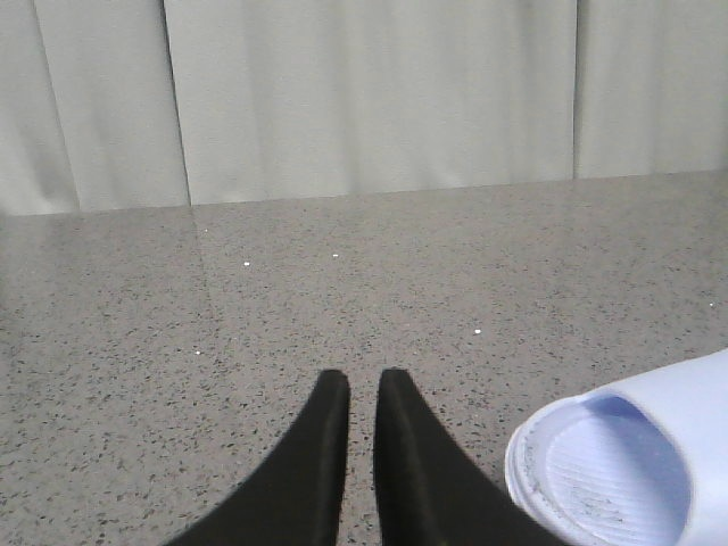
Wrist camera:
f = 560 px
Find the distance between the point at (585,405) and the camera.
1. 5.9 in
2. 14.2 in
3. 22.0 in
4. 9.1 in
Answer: 4
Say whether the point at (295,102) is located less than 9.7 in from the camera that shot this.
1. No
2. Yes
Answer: 1
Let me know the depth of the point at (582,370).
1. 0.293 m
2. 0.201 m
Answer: 1
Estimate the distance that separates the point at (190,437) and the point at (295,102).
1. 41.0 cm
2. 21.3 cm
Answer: 1
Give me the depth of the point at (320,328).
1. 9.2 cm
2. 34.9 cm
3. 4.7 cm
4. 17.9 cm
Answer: 2
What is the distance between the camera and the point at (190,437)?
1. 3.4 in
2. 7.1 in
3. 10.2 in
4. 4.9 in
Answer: 3
